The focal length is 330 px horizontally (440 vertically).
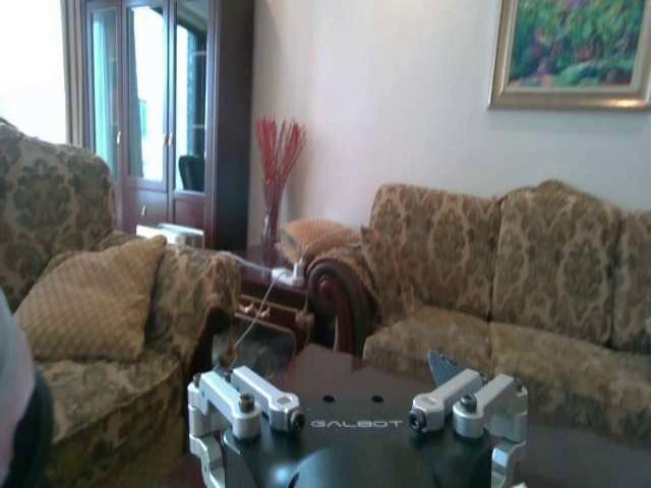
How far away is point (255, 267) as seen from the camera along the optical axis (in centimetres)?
191.1

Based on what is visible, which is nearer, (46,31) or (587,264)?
(587,264)

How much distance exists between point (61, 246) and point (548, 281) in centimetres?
217.6

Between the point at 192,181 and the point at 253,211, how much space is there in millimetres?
495

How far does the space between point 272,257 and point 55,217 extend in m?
1.144

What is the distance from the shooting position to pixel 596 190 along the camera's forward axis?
1848 millimetres

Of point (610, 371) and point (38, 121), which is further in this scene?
point (38, 121)

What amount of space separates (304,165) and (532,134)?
4.938 ft

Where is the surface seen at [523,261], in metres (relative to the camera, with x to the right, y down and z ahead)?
(1.009, 0.051, 1.724)

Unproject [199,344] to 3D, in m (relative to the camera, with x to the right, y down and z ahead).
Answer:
(-0.447, 0.245, 1.130)

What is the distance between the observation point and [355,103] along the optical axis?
234.2 centimetres

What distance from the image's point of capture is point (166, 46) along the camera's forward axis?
8.062 ft

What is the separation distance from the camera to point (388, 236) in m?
1.982

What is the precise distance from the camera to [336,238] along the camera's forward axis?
6.630 ft

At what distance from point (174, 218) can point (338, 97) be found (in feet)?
4.646

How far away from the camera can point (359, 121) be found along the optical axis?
7.679 feet

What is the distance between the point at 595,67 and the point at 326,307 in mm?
1770

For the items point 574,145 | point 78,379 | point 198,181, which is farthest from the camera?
point 198,181

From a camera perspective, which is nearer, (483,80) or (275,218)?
(483,80)

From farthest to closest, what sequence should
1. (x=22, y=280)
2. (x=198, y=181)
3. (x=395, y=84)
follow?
(x=198, y=181), (x=395, y=84), (x=22, y=280)

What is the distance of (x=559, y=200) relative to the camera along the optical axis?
1.710 metres

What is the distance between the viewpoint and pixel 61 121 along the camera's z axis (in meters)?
2.875

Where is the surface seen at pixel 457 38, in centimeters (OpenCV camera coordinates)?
(79.5, -99.0, 206.5)
